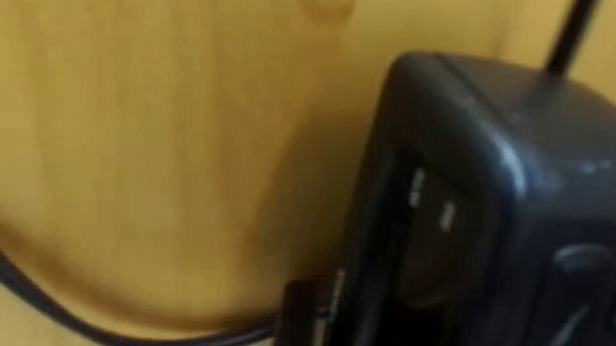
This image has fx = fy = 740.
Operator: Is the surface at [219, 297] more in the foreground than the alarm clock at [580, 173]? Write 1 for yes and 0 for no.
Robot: 0
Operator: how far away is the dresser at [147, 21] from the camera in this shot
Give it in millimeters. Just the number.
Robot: 126
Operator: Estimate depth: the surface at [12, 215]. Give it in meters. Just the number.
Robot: 0.131
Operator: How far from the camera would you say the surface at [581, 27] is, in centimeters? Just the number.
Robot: 16.3
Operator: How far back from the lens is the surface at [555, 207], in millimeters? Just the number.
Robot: 106
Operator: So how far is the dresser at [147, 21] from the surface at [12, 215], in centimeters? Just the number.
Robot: 4.1
